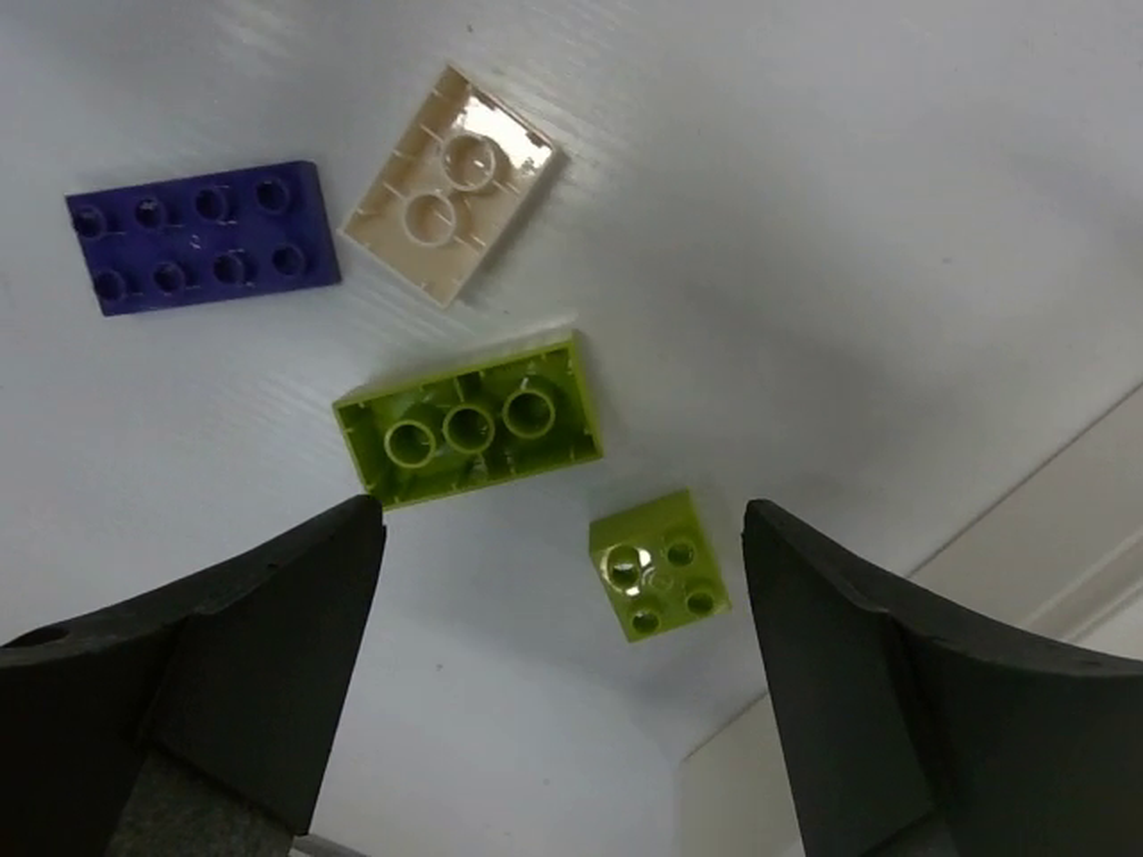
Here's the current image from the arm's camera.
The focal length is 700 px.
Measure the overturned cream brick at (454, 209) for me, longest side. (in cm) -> 4.6 centimeters
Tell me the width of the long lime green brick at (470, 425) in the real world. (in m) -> 0.031 meters
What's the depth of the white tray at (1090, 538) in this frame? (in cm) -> 16.9 centimeters
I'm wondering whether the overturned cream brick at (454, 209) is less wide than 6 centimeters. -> Yep
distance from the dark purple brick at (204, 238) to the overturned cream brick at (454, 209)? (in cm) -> 6.9 centimeters
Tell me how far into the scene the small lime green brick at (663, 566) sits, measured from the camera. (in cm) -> 19.2 centimeters
